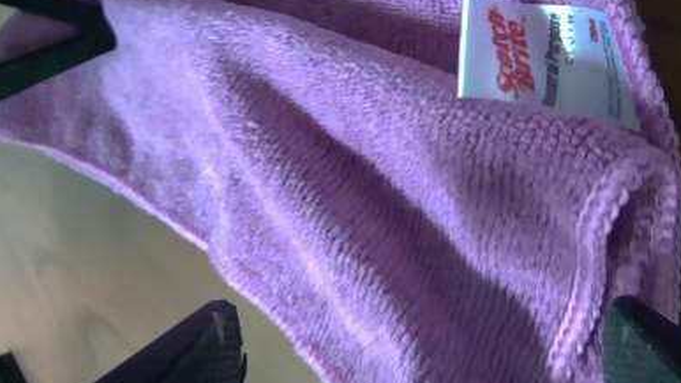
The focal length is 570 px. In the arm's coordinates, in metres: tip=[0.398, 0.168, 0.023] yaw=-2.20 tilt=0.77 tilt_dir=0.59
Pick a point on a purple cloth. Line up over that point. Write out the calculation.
Purple cloth: at (433, 225)
Going straight down, the gripper lands at: (486, 300)
Error right in the picture ~ -0.016 m
Error up in the picture ~ 0.010 m
Picture right, in the arm's axes = (cos(yaw), sin(yaw)) = (cos(-2.20), sin(-2.20)) = (-0.589, -0.808)
Picture up, in the arm's axes = (-sin(yaw), cos(yaw)) = (0.808, -0.589)
Move = error right * picture right + error up * picture up = -0.016 * (-0.589, -0.808) + 0.010 * (0.808, -0.589) = (0.018, 0.007) m
New position = tip + move = (0.398, 0.168) + (0.018, 0.007) = (0.416, 0.175) m
Length of the move = sqrt(0.018**2 + 0.007**2) = 0.019 m
Lined up already (within 0.02 m)? 0.019 < 0.02, so yes
